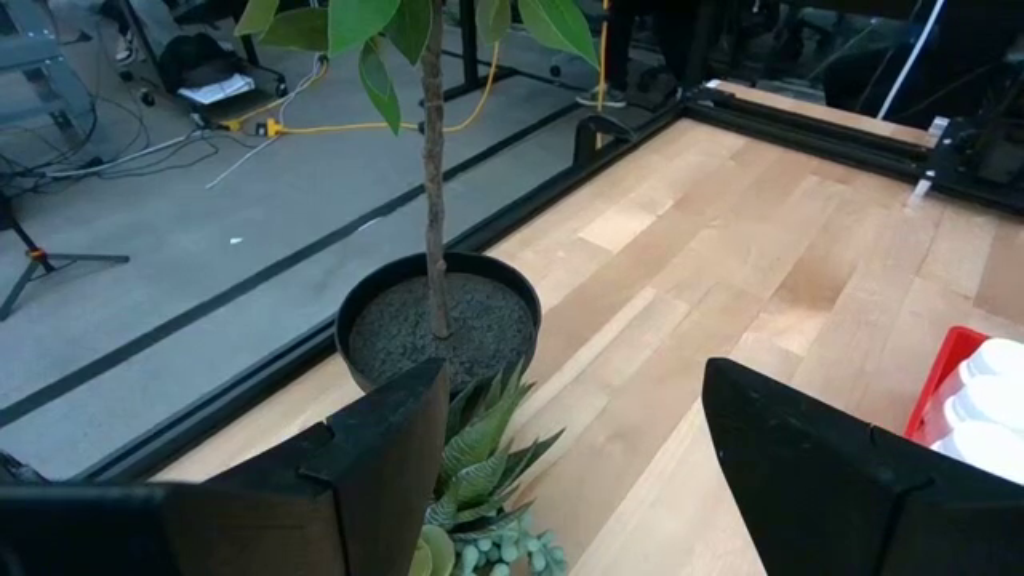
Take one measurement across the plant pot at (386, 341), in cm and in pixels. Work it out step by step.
Actual size ≈ 12.3 cm
Edges: (336, 324), (540, 324)
Size in the image = 540 − 336 = 204 px
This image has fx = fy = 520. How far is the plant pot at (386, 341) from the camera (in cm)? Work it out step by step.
Distance = focal length × actual size ÷ size in the image = 520 × 12.3 ÷ 204 = 31.4 cm
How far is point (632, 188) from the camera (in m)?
0.62
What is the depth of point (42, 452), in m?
1.42
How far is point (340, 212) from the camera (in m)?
2.40
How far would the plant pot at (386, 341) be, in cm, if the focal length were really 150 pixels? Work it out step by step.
Distance = focal length × actual size ÷ size in the image = 150 × 12.3 ÷ 204 = 9.0 cm
